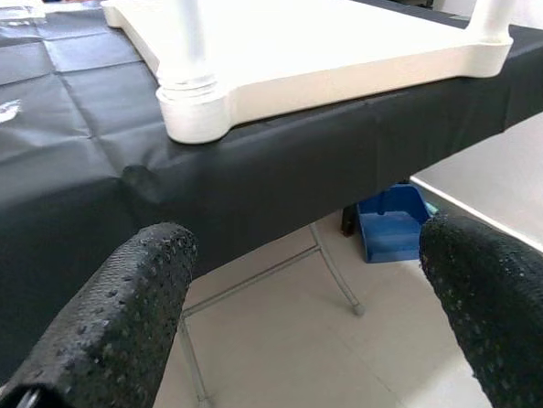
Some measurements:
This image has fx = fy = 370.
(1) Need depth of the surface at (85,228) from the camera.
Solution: Around 285 millimetres.
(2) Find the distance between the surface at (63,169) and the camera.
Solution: Around 299 millimetres.
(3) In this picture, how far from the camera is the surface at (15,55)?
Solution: Around 546 millimetres.
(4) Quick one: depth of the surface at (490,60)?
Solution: Around 430 millimetres.
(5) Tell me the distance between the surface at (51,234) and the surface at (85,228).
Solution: Around 23 millimetres.
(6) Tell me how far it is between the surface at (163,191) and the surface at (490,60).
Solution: Around 408 millimetres.
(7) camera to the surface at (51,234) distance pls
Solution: Around 274 millimetres.
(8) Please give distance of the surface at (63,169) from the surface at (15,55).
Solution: Around 377 millimetres.
